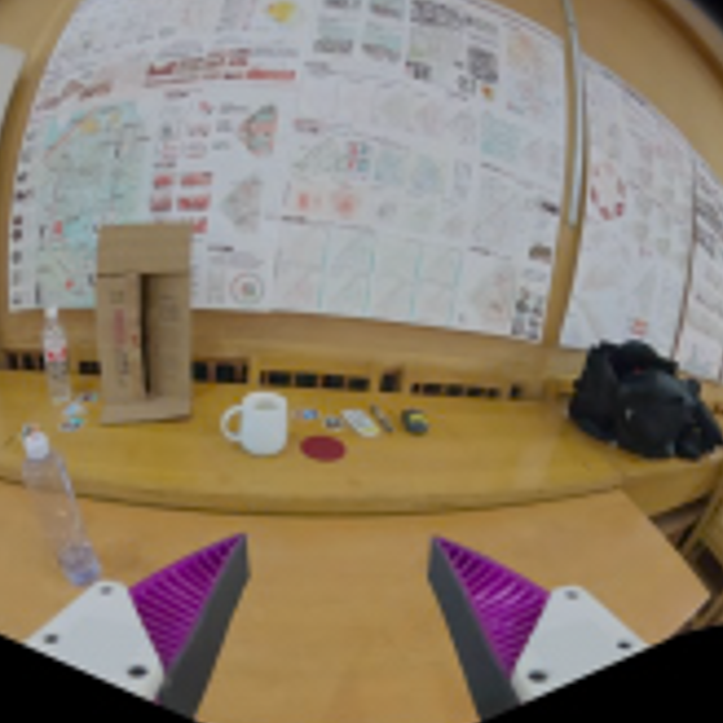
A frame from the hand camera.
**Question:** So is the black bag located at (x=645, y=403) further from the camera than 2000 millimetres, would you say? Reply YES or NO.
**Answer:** NO.

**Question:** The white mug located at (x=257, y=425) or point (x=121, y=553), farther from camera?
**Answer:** The white mug located at (x=257, y=425), by depth.

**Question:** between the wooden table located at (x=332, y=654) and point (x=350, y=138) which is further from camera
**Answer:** That's point (x=350, y=138).

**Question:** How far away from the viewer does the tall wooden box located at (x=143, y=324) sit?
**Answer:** Around 772 millimetres.

